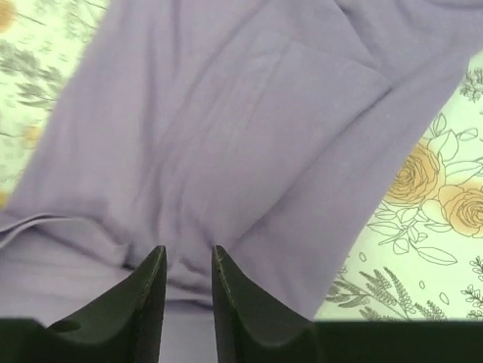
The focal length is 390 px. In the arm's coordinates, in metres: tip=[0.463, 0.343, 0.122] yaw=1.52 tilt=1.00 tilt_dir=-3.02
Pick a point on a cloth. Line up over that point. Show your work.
Cloth: at (233, 146)
Spot straight below the gripper: (230, 251)
Error right in the picture ≈ 0.004 m
Error up in the picture ≈ 0.067 m
Picture right, in the arm's axes = (cos(yaw), sin(yaw)) = (cos(1.52), sin(1.52)) = (0.051, 0.999)
Picture up, in the arm's axes = (-sin(yaw), cos(yaw)) = (-0.999, 0.051)
Move = error right × picture right + error up × picture up = 0.004 × (0.051, 0.999) + 0.067 × (-0.999, 0.051) = (-0.067, 0.007) m
New position = tip + move = (0.463, 0.343) + (-0.067, 0.007) = (0.396, 0.350) m
Length of the move = √((-0.067)² + 0.007²) = 0.067 m
Lined up already (within 0.02 m)? 0.067 ≥ 0.02, so no
